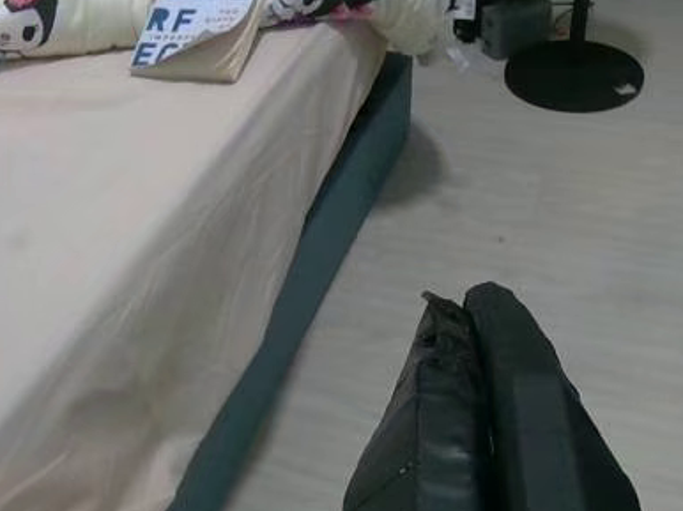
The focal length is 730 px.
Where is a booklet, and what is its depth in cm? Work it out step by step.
Location: (202, 23)
Edges: (152, 8), (259, 22)
Span in pixels = √((259 − 152)² + (22 − 8)²) = 108 px
True span ≈ 14.7 cm
Distance from the camera = focal length × true span ÷ span in pixels = 730 × 14.7 ÷ 108 = 99.4 cm
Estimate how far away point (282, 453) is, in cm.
101.8
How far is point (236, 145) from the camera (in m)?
0.857
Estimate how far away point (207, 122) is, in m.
0.865
